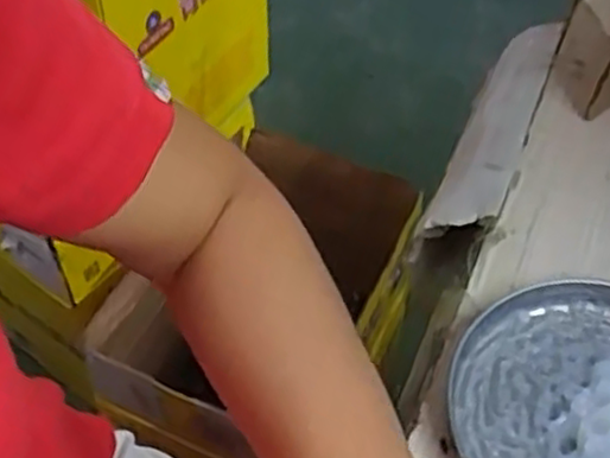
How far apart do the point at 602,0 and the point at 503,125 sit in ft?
0.442

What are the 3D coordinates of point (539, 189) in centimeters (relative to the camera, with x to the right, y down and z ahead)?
(13.6, -2.3, 47.8)

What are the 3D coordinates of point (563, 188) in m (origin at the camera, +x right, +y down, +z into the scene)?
(0.150, -0.024, 0.480)

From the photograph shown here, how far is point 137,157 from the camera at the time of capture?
0.281 metres

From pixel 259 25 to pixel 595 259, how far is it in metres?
0.547

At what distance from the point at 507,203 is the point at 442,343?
0.338ft

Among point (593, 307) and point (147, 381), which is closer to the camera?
point (593, 307)

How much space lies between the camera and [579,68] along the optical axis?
1.780ft

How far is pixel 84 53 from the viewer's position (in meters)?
0.263

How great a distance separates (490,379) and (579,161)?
0.161m

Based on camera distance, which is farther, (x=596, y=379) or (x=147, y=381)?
(x=147, y=381)

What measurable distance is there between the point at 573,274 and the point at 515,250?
0.120 feet

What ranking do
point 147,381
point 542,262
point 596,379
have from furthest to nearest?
point 147,381
point 542,262
point 596,379

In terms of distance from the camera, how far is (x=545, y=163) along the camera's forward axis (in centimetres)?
49.4

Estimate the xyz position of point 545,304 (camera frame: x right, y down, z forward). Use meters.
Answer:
(0.124, 0.039, 0.427)

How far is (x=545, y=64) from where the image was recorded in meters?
0.555

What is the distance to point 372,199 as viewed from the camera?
0.864 m

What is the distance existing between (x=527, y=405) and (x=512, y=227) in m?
0.108

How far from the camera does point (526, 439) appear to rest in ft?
1.263

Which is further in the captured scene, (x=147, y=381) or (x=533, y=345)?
(x=147, y=381)

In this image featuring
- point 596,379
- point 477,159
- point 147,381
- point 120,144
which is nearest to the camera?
point 120,144

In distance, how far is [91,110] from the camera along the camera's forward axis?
265 mm

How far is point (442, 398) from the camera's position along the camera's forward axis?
398mm
